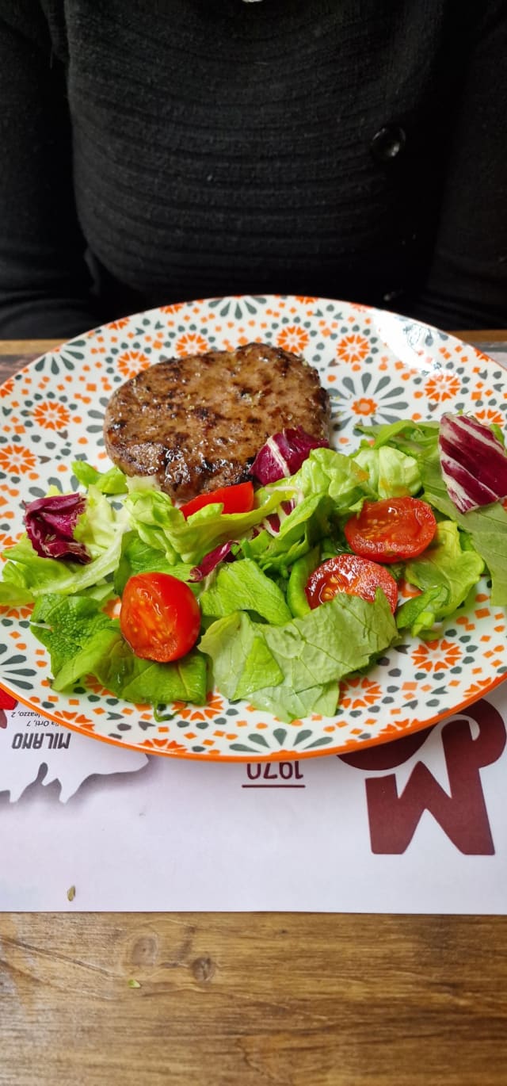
Q1. Give an estimate of the overall length of the cherry tomato half near [349, 580].
A1. 1.5 inches

Q2. Along its longest axis, how long is the beef burger patty?
A2. 4.7 inches

